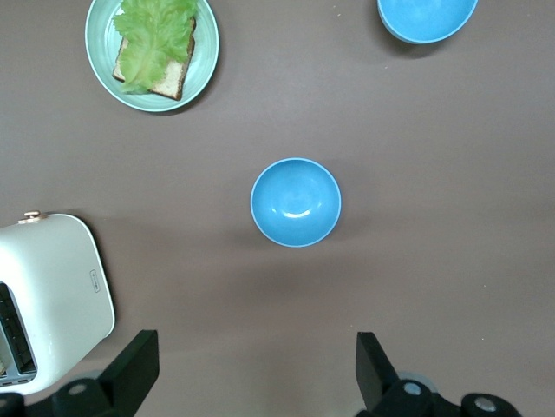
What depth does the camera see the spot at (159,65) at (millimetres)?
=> approximately 497mm
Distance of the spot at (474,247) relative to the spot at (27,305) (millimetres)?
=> approximately 659mm
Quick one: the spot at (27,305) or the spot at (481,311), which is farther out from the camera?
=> the spot at (481,311)
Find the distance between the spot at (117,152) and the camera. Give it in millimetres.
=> approximately 550mm
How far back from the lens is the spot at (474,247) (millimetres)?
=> approximately 556mm
